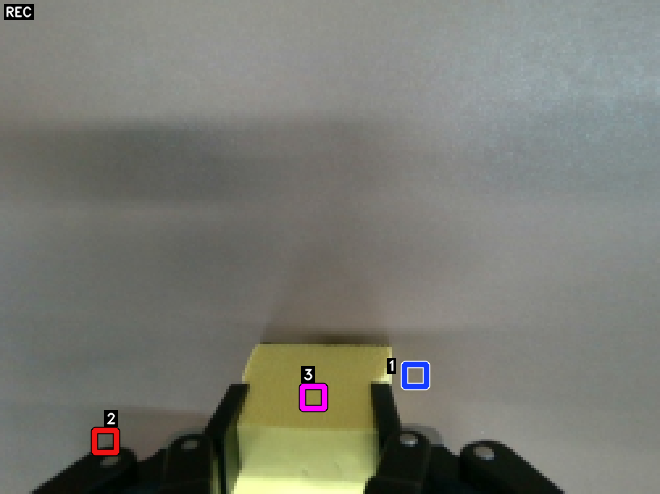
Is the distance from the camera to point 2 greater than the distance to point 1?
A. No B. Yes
B. Yes
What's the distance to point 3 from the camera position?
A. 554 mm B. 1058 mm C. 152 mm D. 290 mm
C. 152 mm
